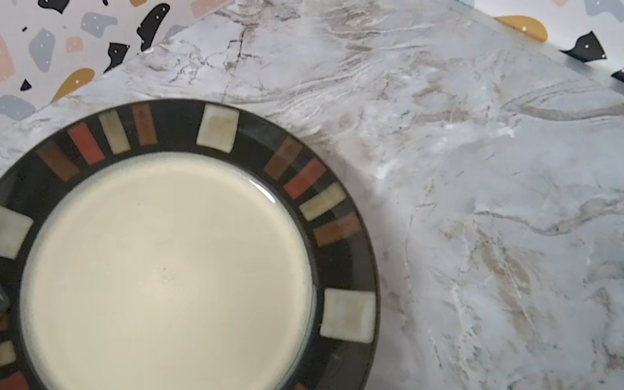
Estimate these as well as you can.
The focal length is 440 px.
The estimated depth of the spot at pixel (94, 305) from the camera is 0.22 m.
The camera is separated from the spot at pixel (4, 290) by 0.20 m.
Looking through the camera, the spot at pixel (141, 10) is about 0.48 m away.
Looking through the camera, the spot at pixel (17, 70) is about 0.41 m away.
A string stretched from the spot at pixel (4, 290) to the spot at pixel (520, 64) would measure 0.43 m.
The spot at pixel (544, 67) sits 0.42 m from the camera.
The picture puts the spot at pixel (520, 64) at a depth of 0.42 m.
